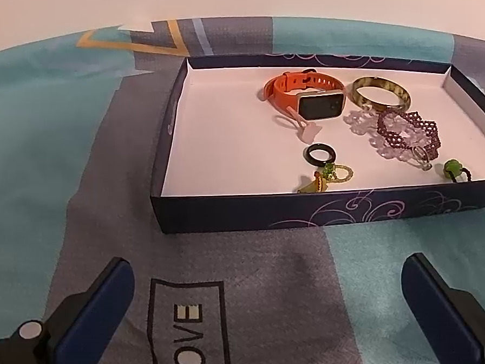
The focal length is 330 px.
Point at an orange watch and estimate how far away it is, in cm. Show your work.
Position in the image: (328, 102)
Opposite edges: (268, 100), (344, 90)
Size in pixels = sqrt((344 - 268)^2 + (100 - 90)^2) = 77 px
True size: about 6.7 cm
Distance = focal length * true size / size in pixels = 330 * 6.7 / 77 = 28.7 cm
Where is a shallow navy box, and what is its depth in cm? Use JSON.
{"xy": [229, 168], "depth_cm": 23.4}
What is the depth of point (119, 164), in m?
0.233
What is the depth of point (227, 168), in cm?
23.4
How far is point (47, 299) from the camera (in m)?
0.148
